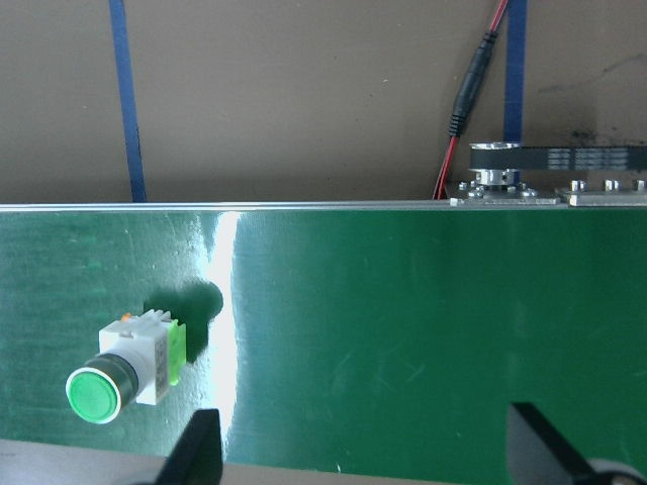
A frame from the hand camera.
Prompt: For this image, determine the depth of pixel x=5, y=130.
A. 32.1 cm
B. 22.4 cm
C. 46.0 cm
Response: A

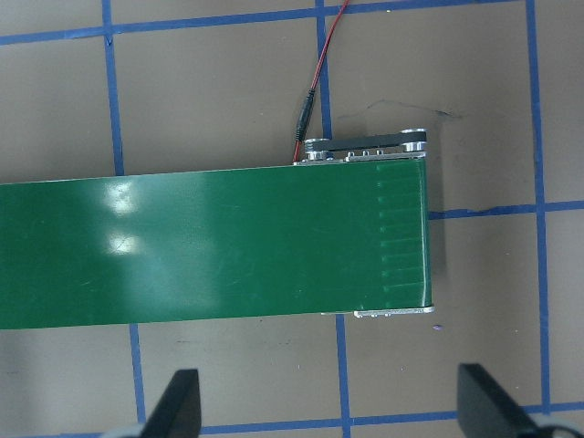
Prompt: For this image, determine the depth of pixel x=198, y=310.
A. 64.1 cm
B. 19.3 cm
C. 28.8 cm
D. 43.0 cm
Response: D

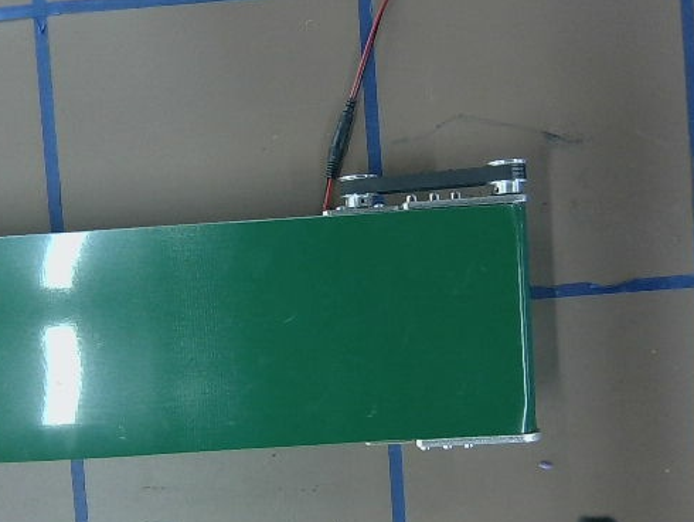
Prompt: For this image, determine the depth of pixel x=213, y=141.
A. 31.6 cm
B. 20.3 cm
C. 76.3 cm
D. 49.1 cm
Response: D

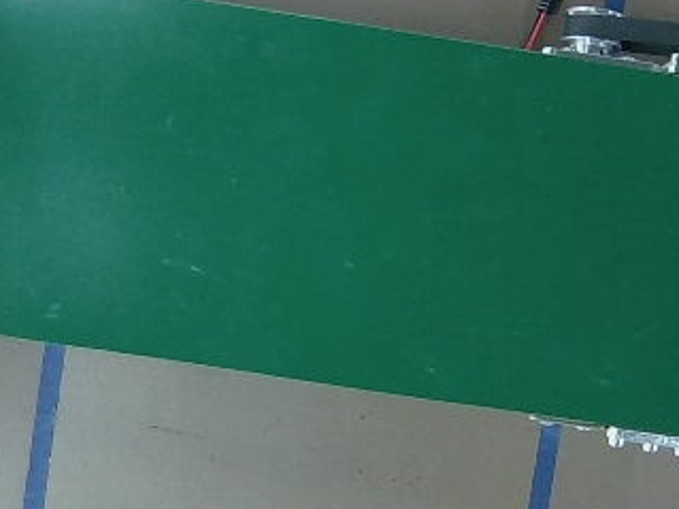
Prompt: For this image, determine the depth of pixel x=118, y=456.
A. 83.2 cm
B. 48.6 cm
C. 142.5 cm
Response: B

